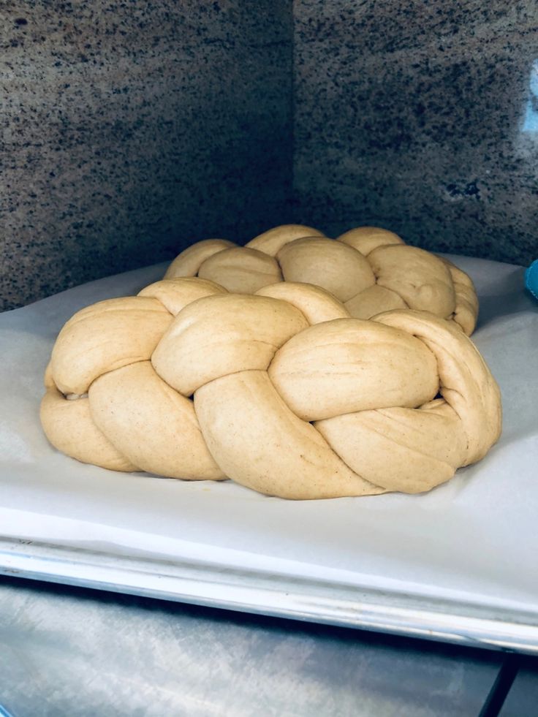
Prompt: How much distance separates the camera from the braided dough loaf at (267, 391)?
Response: 60.0 centimeters.

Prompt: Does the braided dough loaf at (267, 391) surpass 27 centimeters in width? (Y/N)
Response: N.

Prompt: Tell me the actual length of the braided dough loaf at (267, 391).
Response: 26.0 centimeters.

